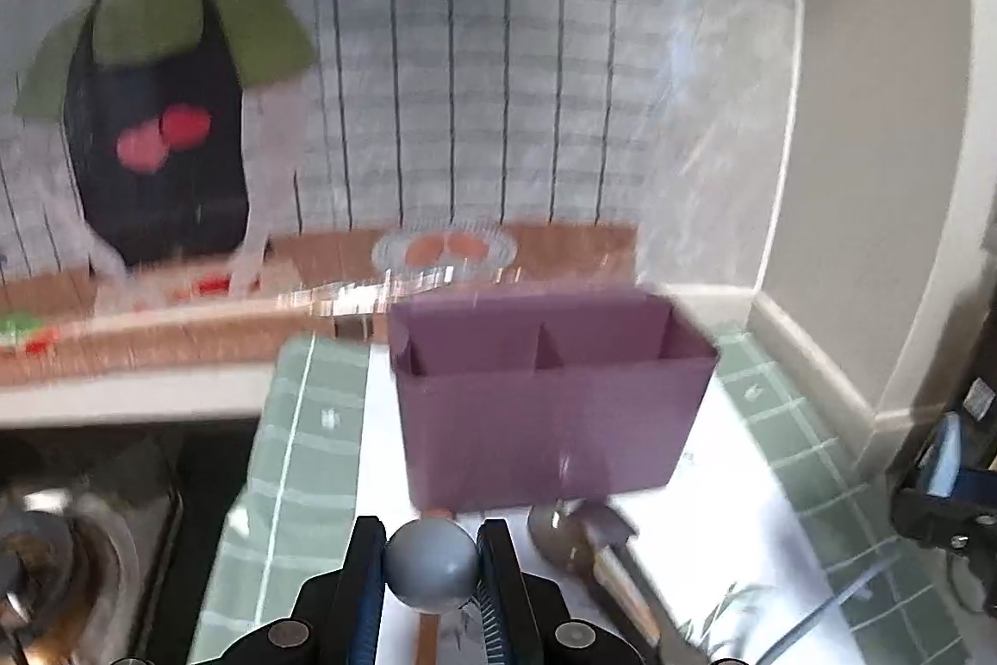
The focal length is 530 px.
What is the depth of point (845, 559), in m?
0.261
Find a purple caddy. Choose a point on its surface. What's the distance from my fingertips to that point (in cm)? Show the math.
Where the fingertips would meet: at (427, 530), depth ≈ 13.1 cm
Purple caddy: at (556, 405), depth ≈ 27.6 cm
Forward = object depth - fingertip depth = 27.6 - 13.1 = 14.5 cm
Right of the fingertips ≈ 6.8 cm
Down from the fingertips ≈ -2.8 cm
Straight-line distance = sqrt(forward^2 + right^2 + down^2) = sqrt(14.5^2 + 6.8^2 + (-2.8)^2) = 16.3 cm
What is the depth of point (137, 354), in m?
0.449
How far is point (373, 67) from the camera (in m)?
0.332
